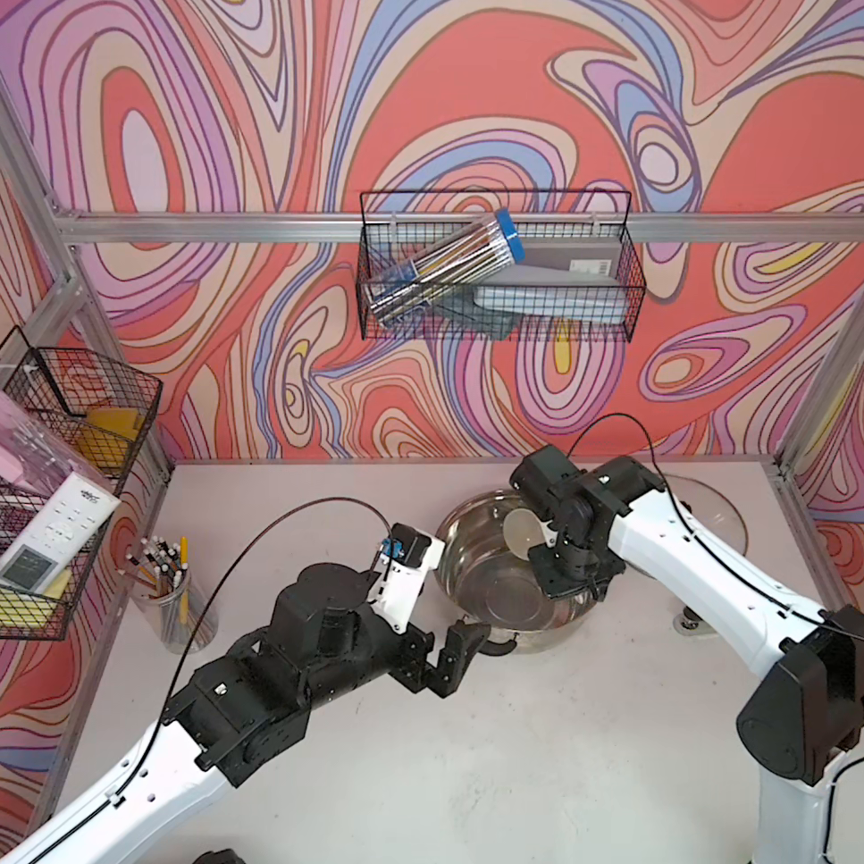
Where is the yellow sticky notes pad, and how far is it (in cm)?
(0, 608), 73.6 cm
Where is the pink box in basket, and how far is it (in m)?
(0, 428), 0.720 m
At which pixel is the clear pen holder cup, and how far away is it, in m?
(160, 580), 0.874 m
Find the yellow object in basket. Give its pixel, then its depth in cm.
(105, 434), 79.1 cm
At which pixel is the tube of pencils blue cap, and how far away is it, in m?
(395, 297), 0.822 m
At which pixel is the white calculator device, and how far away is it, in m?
(71, 518), 0.694 m
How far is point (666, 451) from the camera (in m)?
1.261
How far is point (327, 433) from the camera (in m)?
1.219
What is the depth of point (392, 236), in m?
0.901
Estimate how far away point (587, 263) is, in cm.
90.1
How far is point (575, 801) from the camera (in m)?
0.845
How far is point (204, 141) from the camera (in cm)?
84.9
